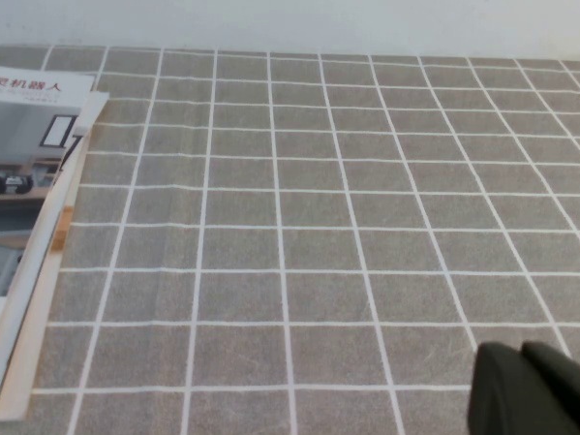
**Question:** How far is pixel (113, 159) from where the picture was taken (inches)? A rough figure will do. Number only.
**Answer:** 16

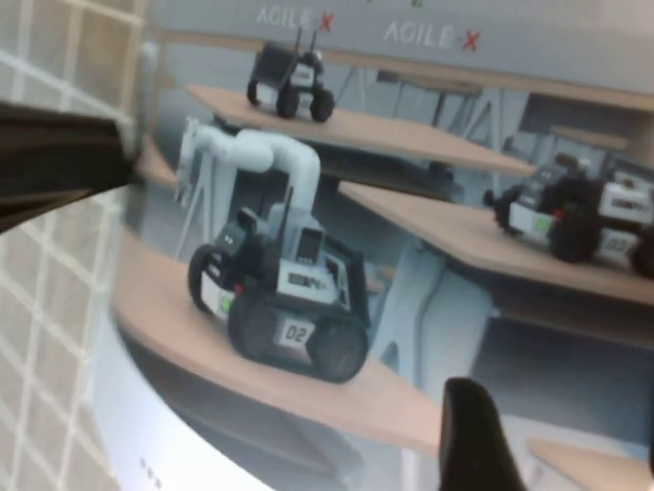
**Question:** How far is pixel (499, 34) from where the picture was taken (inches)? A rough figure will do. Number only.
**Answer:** 5

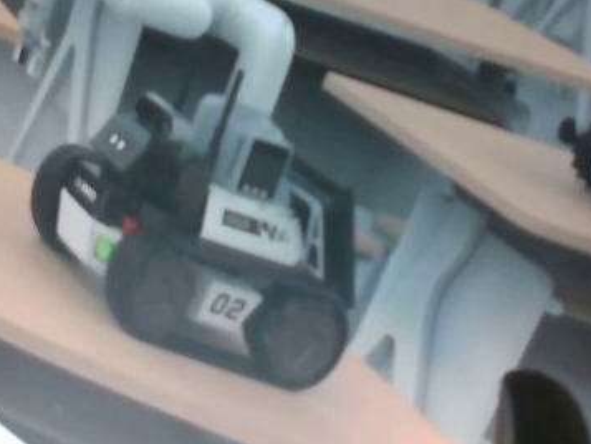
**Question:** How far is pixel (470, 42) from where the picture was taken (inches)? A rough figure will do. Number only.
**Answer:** 5

